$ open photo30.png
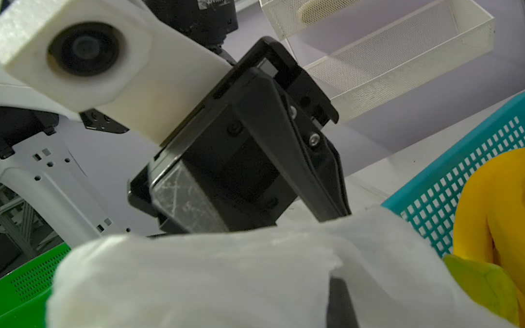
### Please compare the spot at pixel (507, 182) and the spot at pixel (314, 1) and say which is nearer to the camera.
The spot at pixel (507, 182) is nearer the lens.

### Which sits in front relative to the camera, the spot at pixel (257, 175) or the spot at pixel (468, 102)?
The spot at pixel (257, 175), it seems.

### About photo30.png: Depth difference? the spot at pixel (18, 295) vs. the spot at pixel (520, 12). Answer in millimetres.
433 mm farther.

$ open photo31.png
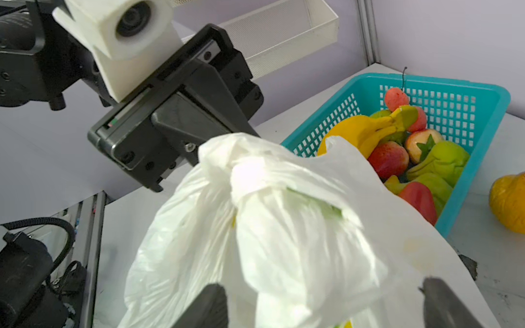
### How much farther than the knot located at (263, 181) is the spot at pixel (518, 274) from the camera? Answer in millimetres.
Estimated 234 mm.

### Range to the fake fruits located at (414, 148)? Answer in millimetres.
It's 468 mm away.

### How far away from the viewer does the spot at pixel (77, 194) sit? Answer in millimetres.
782 mm from the camera.

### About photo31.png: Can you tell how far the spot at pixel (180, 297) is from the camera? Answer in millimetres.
Approximately 157 mm.

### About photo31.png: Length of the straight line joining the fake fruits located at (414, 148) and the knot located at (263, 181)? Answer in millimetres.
433 mm

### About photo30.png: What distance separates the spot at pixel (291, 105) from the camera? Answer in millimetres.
Looks like 149 mm.

